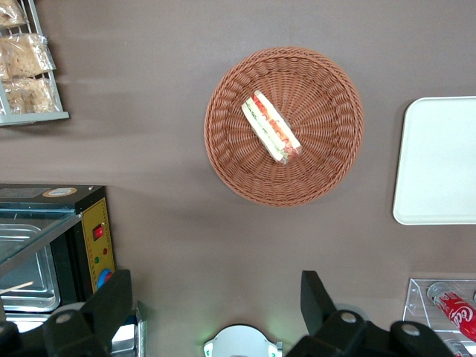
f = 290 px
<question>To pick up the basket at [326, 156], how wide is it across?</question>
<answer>29.1 centimeters</answer>
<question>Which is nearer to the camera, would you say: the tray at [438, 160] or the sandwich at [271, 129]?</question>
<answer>the sandwich</answer>
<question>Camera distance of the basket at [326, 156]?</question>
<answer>57.9 centimeters</answer>
